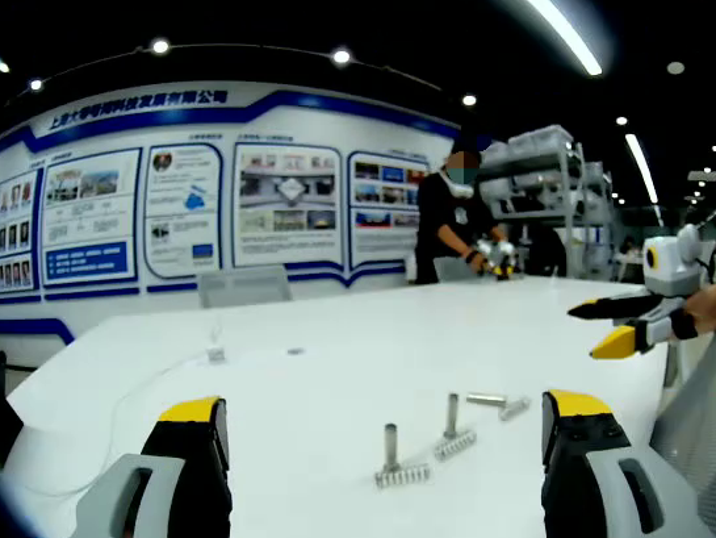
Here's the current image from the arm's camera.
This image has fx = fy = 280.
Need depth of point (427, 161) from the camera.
2790 mm
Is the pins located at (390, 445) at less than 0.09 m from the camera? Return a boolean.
false
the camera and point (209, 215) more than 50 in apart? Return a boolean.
true
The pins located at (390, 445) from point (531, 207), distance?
2497 mm
